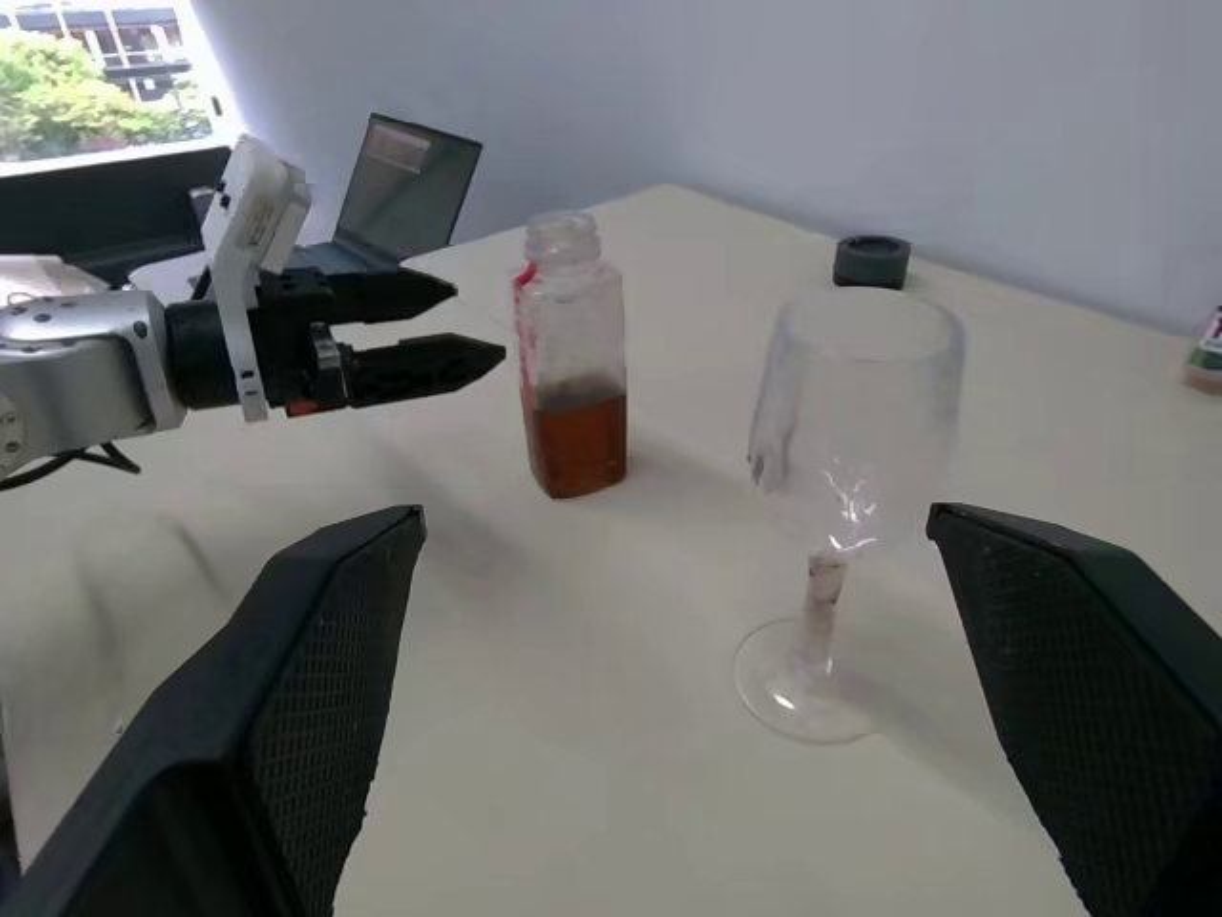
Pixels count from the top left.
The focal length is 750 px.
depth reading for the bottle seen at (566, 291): 14.2 inches.
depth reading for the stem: 11.3 inches.
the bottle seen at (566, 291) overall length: 6.2 inches.
